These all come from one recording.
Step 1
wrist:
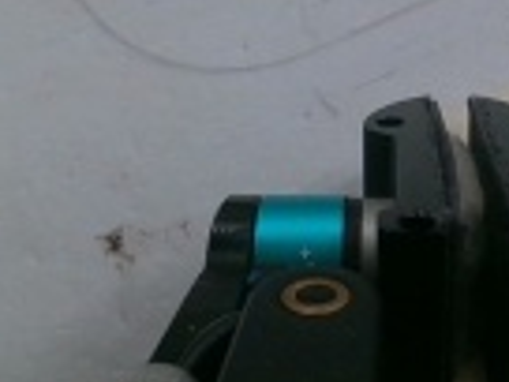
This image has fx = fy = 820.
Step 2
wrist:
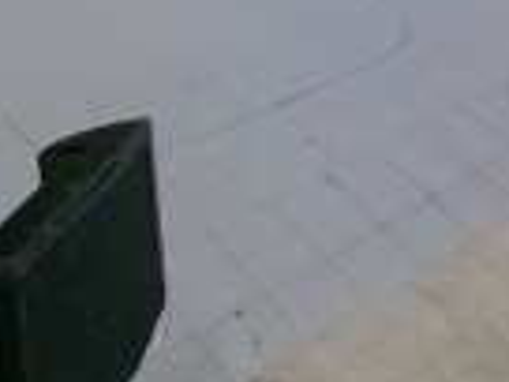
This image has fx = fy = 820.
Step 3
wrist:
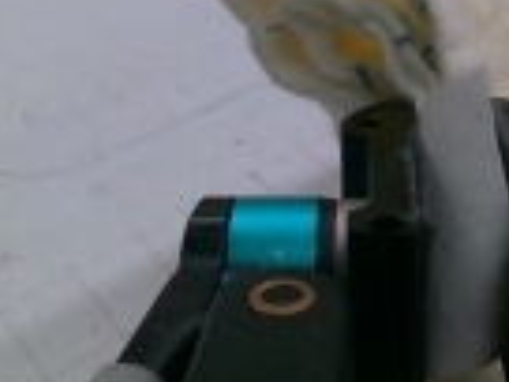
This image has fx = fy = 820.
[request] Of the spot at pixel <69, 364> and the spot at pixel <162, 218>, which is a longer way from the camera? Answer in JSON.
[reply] {"estimate": "spot at pixel <162, 218>"}
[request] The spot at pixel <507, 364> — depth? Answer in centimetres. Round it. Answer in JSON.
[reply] {"estimate_cm": 9}
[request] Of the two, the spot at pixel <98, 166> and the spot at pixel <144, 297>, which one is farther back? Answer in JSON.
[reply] {"estimate": "spot at pixel <98, 166>"}
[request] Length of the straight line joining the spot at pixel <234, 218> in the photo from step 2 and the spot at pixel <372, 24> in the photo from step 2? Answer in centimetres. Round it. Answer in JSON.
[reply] {"estimate_cm": 11}
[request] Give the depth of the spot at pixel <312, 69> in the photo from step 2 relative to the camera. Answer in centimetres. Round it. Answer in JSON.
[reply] {"estimate_cm": 27}
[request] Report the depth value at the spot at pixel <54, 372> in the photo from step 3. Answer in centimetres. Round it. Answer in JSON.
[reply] {"estimate_cm": 20}
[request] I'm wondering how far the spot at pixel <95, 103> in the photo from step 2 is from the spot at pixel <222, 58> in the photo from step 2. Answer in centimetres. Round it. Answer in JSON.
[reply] {"estimate_cm": 5}
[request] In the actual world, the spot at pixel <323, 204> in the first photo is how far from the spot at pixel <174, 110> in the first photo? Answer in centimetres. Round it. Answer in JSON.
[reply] {"estimate_cm": 6}
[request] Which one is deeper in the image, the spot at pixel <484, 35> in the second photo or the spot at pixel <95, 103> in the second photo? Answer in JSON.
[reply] {"estimate": "spot at pixel <484, 35> in the second photo"}
